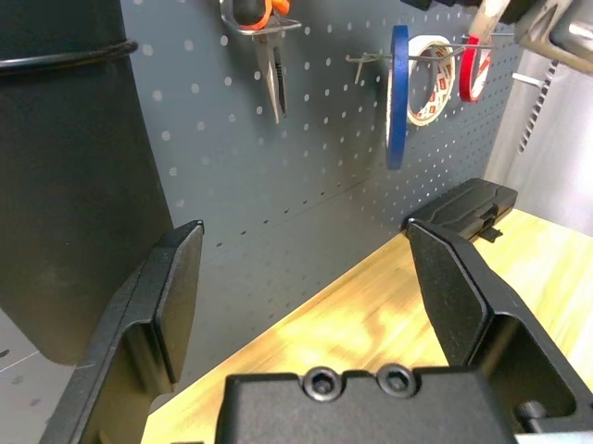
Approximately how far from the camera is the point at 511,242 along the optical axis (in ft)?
1.69

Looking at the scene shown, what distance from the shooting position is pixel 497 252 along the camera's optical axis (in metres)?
0.49

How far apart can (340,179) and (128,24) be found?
0.22 m

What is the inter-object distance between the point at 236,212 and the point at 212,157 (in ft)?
0.17

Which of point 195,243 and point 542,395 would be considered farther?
point 195,243

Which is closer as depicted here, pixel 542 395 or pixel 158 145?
pixel 542 395

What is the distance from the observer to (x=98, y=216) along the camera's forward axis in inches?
4.82

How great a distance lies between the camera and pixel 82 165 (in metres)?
0.11

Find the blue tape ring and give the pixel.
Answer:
(398, 92)

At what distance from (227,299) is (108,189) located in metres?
0.20

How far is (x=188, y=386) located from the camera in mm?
329

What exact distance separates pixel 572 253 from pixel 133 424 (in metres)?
0.58

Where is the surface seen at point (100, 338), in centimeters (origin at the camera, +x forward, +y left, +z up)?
(7.7, 4.1, -2.4)

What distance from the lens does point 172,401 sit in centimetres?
32.3

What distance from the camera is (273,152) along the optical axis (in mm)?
274

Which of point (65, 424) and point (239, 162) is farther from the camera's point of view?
point (239, 162)

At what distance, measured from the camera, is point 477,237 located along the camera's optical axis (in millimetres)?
530

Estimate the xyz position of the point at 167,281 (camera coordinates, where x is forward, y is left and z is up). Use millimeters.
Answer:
(95, 33, -15)
